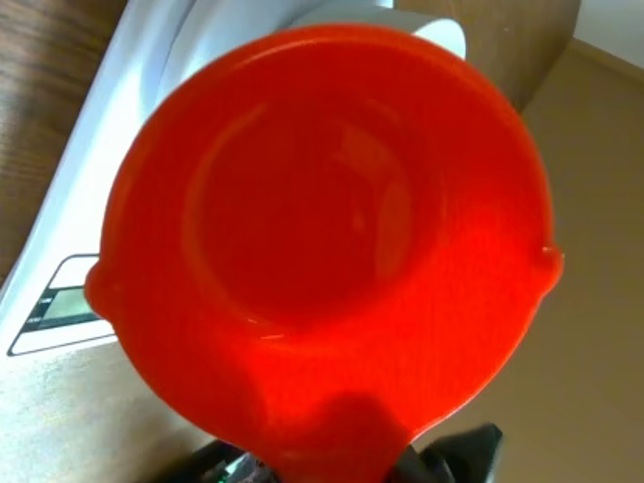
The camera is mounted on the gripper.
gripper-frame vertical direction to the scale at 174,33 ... up
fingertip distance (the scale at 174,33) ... 139 mm
